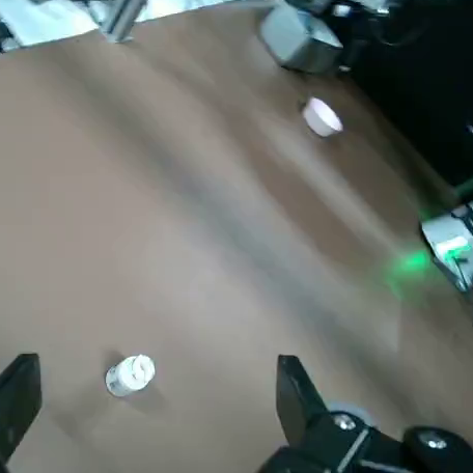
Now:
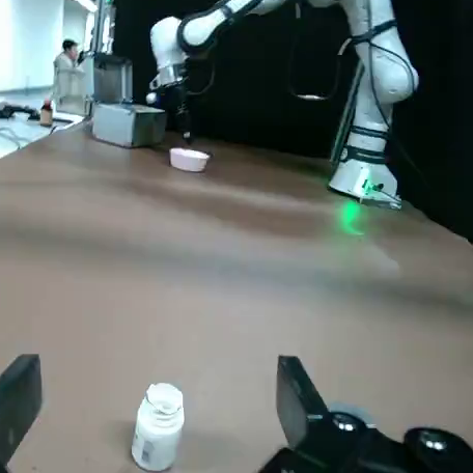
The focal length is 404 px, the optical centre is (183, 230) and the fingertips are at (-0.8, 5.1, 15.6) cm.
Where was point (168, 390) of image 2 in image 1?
[146, 362]
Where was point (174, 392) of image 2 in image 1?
[151, 366]
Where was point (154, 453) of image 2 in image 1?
[118, 387]
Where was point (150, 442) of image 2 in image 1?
[119, 382]
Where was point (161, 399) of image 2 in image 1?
[137, 370]
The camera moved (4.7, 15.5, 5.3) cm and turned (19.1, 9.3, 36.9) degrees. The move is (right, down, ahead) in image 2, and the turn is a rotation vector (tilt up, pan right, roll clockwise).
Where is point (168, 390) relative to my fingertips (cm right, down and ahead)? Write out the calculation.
In image 1: (146, 362)
Lens distortion: small
Corrected for the turn = (146, 362) rotated by (-19.1, -9.3, -36.9) degrees = (223, 547)
Disparity in y = 547 - 390 = 157 px
Pixels from centre = 547 - 230 = 317 px
Depth = (focal length × move down - pixels from centre × move ahead) / disparity = (404 × 15.5 - 317 × 5.3) / 157 = (6262 - 1680.1) / 157 = 4581.9 / 157 = 29.2 cm
Right of the camera = (x - centre x) × depth / focal length = (168 - 183) × 29.2 / 404 = -1.1 cm
Down from the camera = (y - centre y) × depth / focal length = (390 - 230) × 29.2 / 404 = 11.6 cm
Offset = (right, down, depth) - fingertips = (-1.1, 11.6, 29.2) - (-0.8, 5.1, 15.6) = (-0.3, 6.5, 13.6) cm
Would closing now pinch that exact spot? no
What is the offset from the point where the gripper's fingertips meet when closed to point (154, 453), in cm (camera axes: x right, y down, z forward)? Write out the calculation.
In image 1: (118, 387)
Lens distortion: small
Corrected for the turn = (118, 387) rotated by (-19.1, -9.3, -36.9) degrees = (216, 603)
Disparity in y = 603 - 453 = 150 px
Pixels from centre = 603 - 230 = 373 px
Depth = (focal length × move down - pixels from centre × move ahead) / disparity = (404 × 15.5 - 373 × 5.3) / 150 = (6262 - 1976.9) / 150 = 4285.1 / 150 = 28.6 cm
Right of the camera ≈ -2.1 cm
Down from the camera ≈ 16.0 cm
Offset = (right, down, depth) - fingertips = (-2.1, 16.0, 28.6) - (-0.8, 5.1, 15.6) = (-1.3, 10.9, 13.0) cm
Would closing now pinch that exact spot? no
